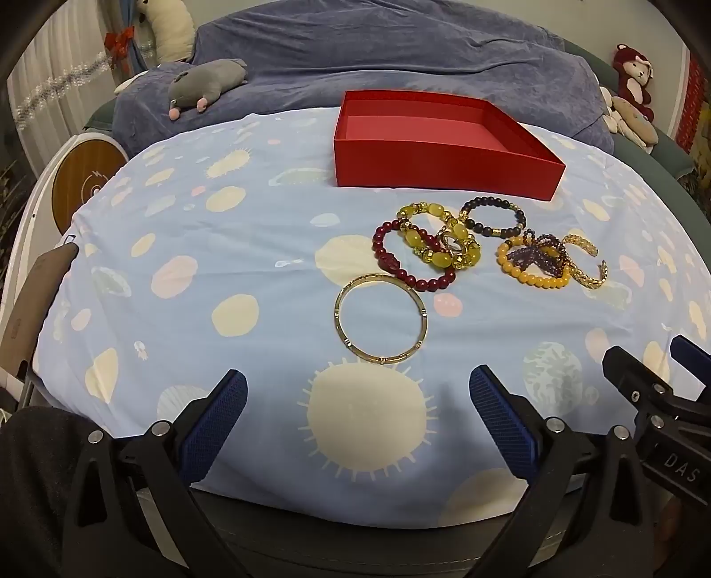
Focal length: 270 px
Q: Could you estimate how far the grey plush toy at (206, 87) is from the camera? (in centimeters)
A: 72.4 cm
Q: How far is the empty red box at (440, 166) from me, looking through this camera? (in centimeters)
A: 22.4 cm
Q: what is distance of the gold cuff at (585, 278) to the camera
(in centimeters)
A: 16.8 cm
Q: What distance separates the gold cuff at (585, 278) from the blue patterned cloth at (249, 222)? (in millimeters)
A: 294 mm
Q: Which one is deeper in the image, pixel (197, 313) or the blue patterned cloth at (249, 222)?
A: The blue patterned cloth at (249, 222)
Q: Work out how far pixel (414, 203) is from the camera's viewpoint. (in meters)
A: 0.230 m
